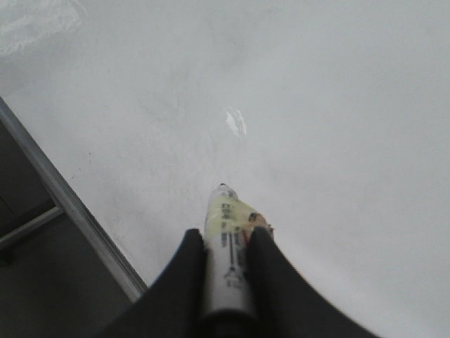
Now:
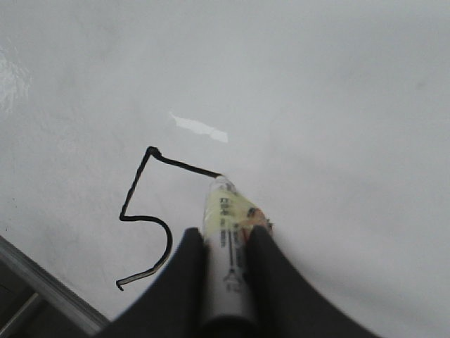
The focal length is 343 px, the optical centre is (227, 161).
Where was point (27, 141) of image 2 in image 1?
[121, 109]
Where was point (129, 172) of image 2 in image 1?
[212, 172]
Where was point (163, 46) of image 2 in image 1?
[284, 78]
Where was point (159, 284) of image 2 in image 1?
on the gripper
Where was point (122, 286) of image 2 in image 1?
hidden
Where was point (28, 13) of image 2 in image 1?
out of view
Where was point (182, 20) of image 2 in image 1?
[311, 62]
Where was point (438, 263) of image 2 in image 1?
out of view
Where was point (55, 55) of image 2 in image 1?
[175, 45]
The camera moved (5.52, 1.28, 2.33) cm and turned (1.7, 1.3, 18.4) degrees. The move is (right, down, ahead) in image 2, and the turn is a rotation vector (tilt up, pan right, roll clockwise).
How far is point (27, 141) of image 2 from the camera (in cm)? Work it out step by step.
Same point in image 1: (121, 109)
Lens distortion: small
Without the rotation = (121, 109) rotated by (-1.7, -1.3, -18.4) degrees = (103, 156)
Disparity in x = 103 - 27 = 76 px
Pixels from centre = 103 - 227 = -124 px
Depth = (focal length * move right - pixels from centre * move ahead) / disparity = (343 * 5.52 - (-124) * 2.33) / 76 = (1893.36 - (-288.92)) / 76 = 2182.28 / 76 = 28.7 cm
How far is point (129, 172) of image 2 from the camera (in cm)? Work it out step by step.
Same point in image 1: (212, 172)
Lens distortion: small
Without the rotation = (212, 172) rotated by (-1.7, -1.3, -18.4) degrees = (210, 187)
Disparity in x = 210 - 129 = 81 px
Pixels from centre = 210 - 227 = -17 px
Depth = (focal length * move right - pixels from centre * move ahead) / disparity = (343 * 5.52 - (-17) * 2.33) / 81 = (1893.36 - (-39.61)) / 81 = 1932.97 / 81 = 23.9 cm
